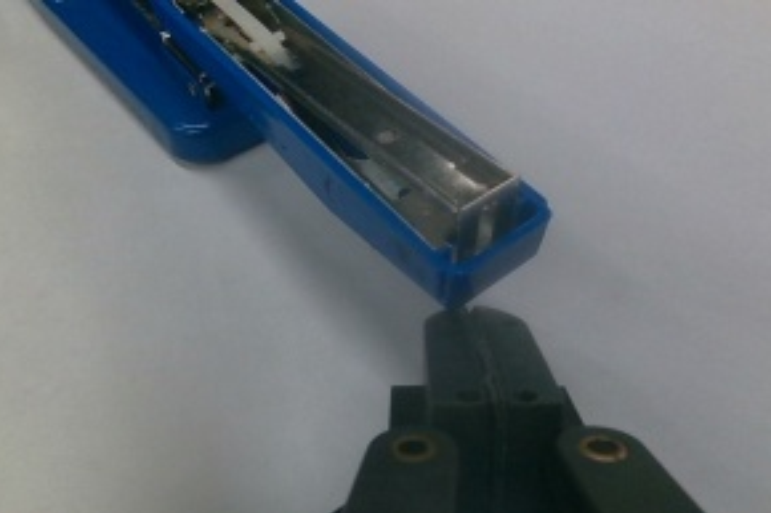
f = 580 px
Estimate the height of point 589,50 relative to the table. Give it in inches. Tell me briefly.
Its height is 0.0 inches.

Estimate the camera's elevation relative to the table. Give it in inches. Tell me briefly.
The camera is at 4.4 inches.

